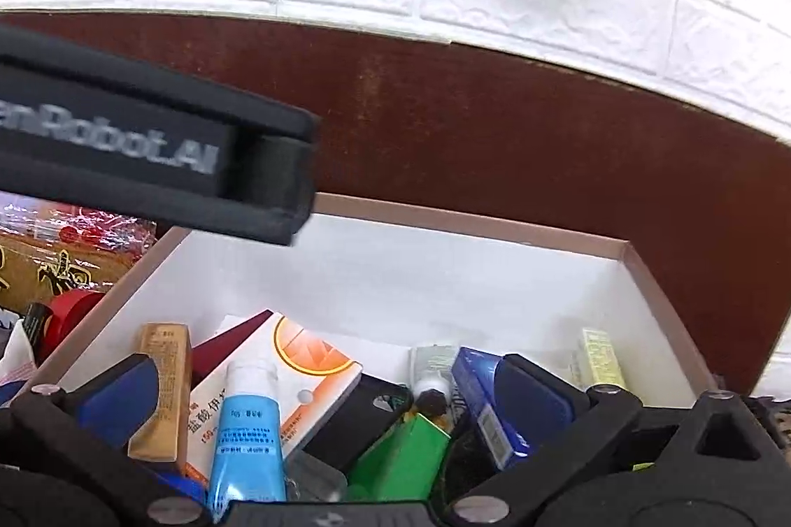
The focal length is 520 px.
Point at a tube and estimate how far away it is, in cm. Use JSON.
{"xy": [258, 412], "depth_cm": 24.8}
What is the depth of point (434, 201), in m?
0.367
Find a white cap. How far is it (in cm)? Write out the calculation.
Location: (246, 377)
Edges: (227, 376), (277, 379)
Apparent size = √((277 − 227)² + (379 − 376)²) = 50 px
True size ≈ 2.8 cm
Distance = focal length × true size / apparent size = 520 × 2.8 / 50 = 29.1 cm
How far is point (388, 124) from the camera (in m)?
0.355
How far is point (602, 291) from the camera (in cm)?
35.0
